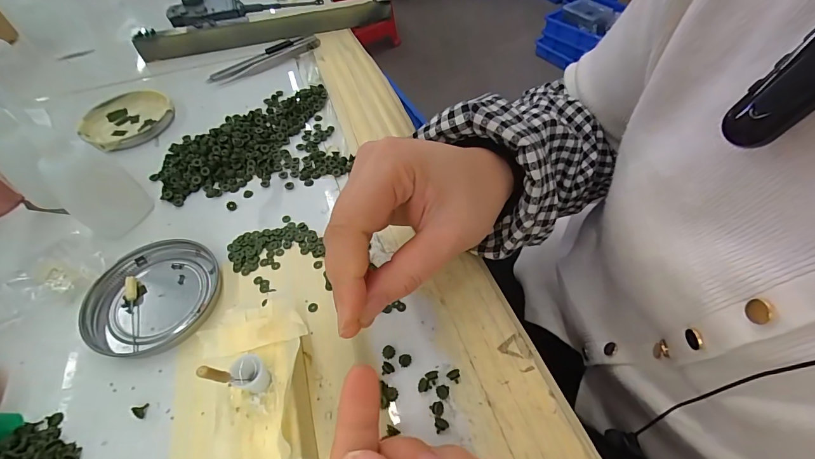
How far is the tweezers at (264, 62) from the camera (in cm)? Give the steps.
Edge pixels: (209, 82), (316, 37)
Physical size across the view ≈ 13.0 cm
Apparent size = sqrt((316 - 209)^2 + (82 - 37)^2) = 116 px
Focal length ≈ 370 px
Depth = focal length * physical size / apparent size = 370 * 13.0 / 116 = 41.5 cm
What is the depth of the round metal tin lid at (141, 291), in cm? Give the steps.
Edge pixels: (84, 298), (218, 298)
Physical size across the view ≈ 8.5 cm
Apparent size = 218 - 84 = 134 px
Depth = focal length * physical size / apparent size = 370 * 8.5 / 134 = 23.5 cm
